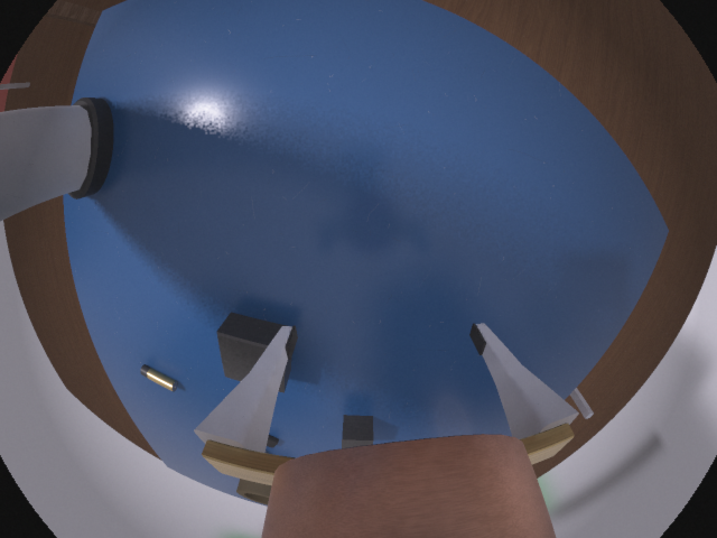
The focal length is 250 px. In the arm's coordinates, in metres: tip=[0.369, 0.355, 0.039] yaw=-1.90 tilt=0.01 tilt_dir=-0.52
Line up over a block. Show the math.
Block: pixel (247, 345)
Spot straight below the gripper: (379, 276)
Offset right in the image ~ -0.086 m
Offset up in the image ~ -0.037 m
Image right, in the arm's axes = (cos(yaw), sin(yaw)) = (cos(-1.90), sin(-1.90)) = (-0.323, -0.946)
Image up, in the arm's axes = (-sin(yaw), cos(yaw)) = (0.946, -0.323)
Move = offset right * image right + offset up * image up = -0.086 * (-0.323, -0.946) + (-0.037) * (0.946, -0.323) = (-0.007, 0.093) m
Goal = tip + move = (0.369, 0.355) + (-0.007, 0.093) = (0.362, 0.448) m
Length of the move = sqrt((-0.007)**2 + 0.093**2) = 0.093 m
Already lined up (within 0.02 m)? 0.093 >= 0.02, so no
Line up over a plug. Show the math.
Plug: pixel (272, 441)
Spot straight below the gripper: (379, 276)
Offset right in the image ~ -0.119 m
Offset up in the image ~ -0.216 m
Image right, in the arm's axes = (cos(yaw), sin(yaw)) = (cos(-1.90), sin(-1.90)) = (-0.323, -0.946)
Image up, in the arm's axes = (-sin(yaw), cos(yaw)) = (0.946, -0.323)
Move = offset right * image right + offset up * image up = -0.119 * (-0.323, -0.946) + (-0.216) * (0.946, -0.323) = (-0.166, 0.182) m
Goal = tip + move = (0.369, 0.355) + (-0.166, 0.182) = (0.203, 0.537) m
Length of the move = sqrt((-0.166)**2 + 0.182**2) = 0.246 m
Already lined up (within 0.02 m)? 0.246 >= 0.02, so no
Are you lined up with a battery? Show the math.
Battery: pixel (159, 378)
Spot straight below the gripper: (379, 276)
Offset right in the image ~ -0.238 m
Offset up in the image ~ -0.123 m
Image right, in the arm's axes = (cos(yaw), sin(yaw)) = (cos(-1.90), sin(-1.90)) = (-0.323, -0.946)
Image up, in the arm's axes = (-sin(yaw), cos(yaw)) = (0.946, -0.323)
Move = offset right * image right + offset up * image up = -0.238 * (-0.323, -0.946) + (-0.123) * (0.946, -0.323) = (-0.039, 0.265) m
Goal = tip + move = (0.369, 0.355) + (-0.039, 0.265) = (0.330, 0.620) m
Length of the move = sqrt((-0.039)**2 + 0.265**2) = 0.268 m
Lined up (within 0.02 m)? 0.268 >= 0.02, so no
